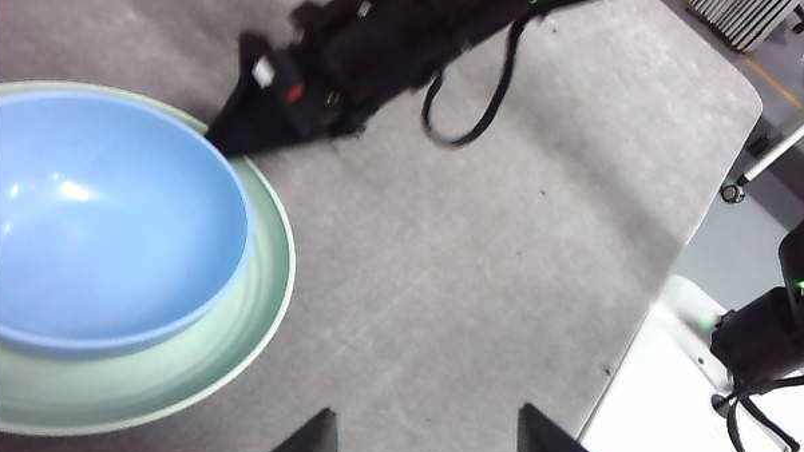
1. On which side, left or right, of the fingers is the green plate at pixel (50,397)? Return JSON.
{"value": "left"}
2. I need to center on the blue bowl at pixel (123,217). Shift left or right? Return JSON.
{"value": "left"}
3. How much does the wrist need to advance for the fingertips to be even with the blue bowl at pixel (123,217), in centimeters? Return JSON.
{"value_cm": 19.1}
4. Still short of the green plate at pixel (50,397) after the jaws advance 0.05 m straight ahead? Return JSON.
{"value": true}
